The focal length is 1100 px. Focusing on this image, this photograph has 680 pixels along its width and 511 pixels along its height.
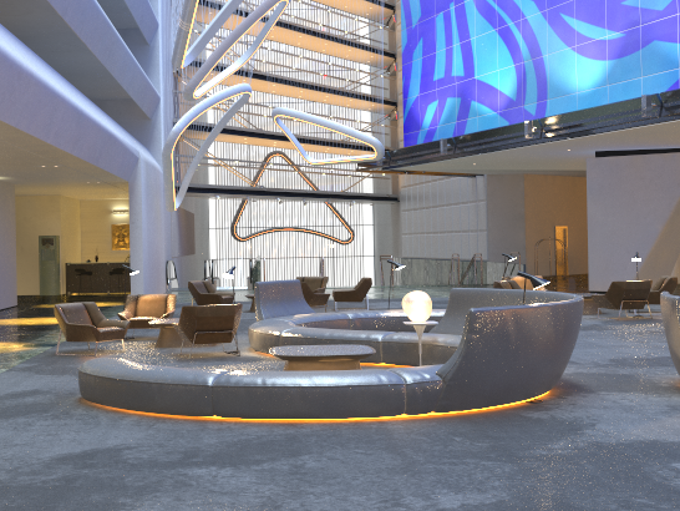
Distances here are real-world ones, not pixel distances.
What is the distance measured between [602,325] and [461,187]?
2880 centimetres

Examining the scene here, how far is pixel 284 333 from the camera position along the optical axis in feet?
50.4

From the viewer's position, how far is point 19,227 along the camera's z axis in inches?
1477

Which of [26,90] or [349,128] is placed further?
[349,128]

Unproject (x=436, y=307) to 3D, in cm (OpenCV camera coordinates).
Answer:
(229, 124, 2689)

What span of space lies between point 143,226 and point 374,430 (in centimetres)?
2258

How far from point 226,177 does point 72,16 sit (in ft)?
81.8

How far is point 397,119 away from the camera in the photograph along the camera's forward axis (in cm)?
5957

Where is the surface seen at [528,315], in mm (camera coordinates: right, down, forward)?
(1750, 562, 10544)

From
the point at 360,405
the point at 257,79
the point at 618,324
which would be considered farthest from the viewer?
the point at 257,79

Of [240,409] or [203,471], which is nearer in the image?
[203,471]

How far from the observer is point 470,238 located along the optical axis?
48022 millimetres

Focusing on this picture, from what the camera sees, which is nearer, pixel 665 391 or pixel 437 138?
pixel 665 391

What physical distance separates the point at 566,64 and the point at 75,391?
22069mm

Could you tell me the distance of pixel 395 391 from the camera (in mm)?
10000

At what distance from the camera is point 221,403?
9994 millimetres

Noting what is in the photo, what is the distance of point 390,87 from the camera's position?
5942 cm

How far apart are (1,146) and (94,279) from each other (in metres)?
18.8

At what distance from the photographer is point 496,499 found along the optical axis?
7.00 m

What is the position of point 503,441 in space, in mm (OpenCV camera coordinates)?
(1290, 1478, 8968)

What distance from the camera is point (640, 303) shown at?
22.0 meters

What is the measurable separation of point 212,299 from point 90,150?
4741 millimetres

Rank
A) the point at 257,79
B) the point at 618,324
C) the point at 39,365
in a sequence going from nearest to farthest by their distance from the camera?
the point at 39,365 < the point at 618,324 < the point at 257,79
